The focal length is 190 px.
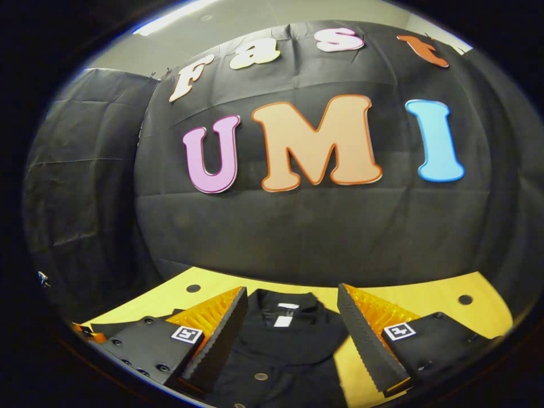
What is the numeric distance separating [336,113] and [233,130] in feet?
1.09

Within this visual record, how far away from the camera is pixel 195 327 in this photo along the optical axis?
0.243 ft

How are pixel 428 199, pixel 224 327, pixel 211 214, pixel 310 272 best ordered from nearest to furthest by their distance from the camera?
pixel 224 327 → pixel 428 199 → pixel 310 272 → pixel 211 214

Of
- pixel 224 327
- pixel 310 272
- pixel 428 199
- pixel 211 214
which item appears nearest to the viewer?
pixel 224 327

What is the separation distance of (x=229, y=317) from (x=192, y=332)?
3.2 centimetres

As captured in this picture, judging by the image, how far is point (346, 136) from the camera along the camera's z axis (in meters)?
0.46

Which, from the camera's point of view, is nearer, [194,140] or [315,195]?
[315,195]

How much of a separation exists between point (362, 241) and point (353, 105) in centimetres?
45.2

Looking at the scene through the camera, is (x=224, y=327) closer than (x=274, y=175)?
Yes

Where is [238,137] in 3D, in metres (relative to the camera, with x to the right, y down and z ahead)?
(-0.111, -0.250, 0.575)

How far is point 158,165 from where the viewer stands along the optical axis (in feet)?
2.32

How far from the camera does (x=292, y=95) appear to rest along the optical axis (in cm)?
49.6

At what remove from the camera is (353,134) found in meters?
0.45

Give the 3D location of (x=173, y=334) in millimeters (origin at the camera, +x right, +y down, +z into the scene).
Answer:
(-51, 69, 59)

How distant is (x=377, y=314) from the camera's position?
0.255 ft

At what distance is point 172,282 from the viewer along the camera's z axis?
52.7 centimetres

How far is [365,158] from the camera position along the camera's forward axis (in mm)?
447

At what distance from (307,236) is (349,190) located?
0.19m

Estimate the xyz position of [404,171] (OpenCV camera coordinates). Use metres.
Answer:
(0.355, -0.112, 0.412)

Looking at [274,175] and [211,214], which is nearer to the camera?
[274,175]

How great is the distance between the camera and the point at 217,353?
0.06 m

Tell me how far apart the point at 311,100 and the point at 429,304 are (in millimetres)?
722

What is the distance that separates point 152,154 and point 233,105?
18.59 inches
